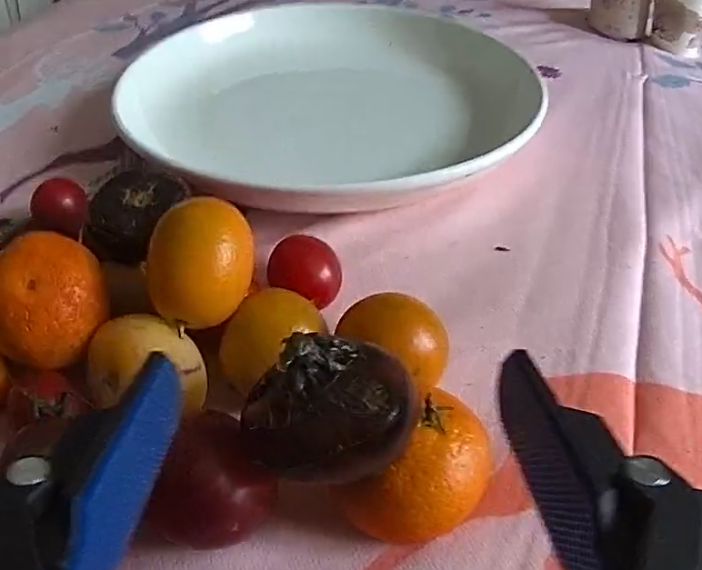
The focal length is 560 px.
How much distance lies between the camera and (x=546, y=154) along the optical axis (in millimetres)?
310

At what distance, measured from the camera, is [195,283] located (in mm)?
163

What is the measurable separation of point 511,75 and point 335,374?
273 millimetres

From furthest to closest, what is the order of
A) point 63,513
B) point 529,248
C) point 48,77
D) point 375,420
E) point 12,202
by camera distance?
point 48,77 > point 12,202 > point 529,248 > point 375,420 > point 63,513

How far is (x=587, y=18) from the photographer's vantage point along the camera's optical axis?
0.51 meters

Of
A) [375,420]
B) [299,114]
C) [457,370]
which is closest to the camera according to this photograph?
[375,420]

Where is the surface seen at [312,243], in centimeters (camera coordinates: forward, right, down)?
(21.5, -1.5, -1.6)

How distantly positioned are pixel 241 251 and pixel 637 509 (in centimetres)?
13.3

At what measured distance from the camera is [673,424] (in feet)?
0.57

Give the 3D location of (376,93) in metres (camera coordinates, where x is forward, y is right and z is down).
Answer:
(0.354, 0.017, -0.126)

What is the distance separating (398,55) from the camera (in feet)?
1.27

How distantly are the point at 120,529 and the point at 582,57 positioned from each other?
0.49 m

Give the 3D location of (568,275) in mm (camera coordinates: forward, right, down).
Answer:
(233, 95, -2)

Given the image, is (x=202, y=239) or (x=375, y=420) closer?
(x=375, y=420)

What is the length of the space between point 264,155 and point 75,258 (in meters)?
0.15

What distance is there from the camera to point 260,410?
5.15 inches

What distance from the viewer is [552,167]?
0.981 feet

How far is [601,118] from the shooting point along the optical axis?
344 mm

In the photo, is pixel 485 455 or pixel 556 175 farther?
pixel 556 175

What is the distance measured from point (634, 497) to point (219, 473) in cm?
9.8

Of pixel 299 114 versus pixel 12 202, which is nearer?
pixel 12 202

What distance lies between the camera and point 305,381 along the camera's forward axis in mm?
127

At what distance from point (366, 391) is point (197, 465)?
0.05 m
